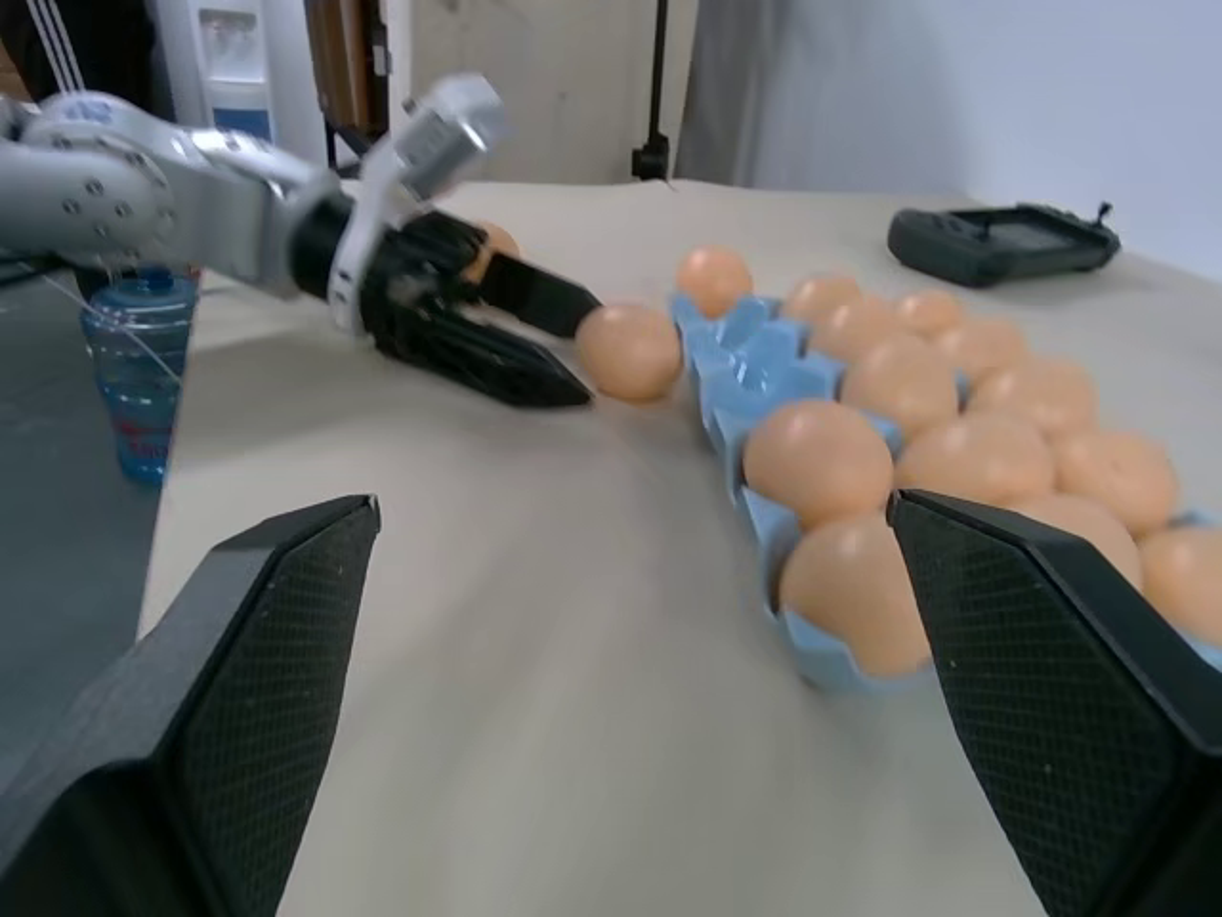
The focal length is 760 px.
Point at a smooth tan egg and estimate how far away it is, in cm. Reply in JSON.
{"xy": [846, 583], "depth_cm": 17.7}
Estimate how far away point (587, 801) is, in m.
0.16
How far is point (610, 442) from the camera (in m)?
0.30
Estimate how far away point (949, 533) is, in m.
0.09
